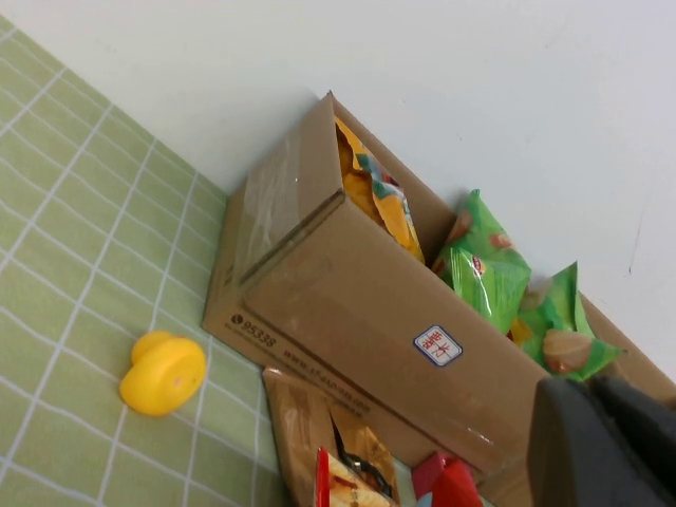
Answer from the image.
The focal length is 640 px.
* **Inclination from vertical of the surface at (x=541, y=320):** 6°
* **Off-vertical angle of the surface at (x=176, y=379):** 42°
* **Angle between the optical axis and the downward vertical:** 71°
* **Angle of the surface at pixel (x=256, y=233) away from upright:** 3°
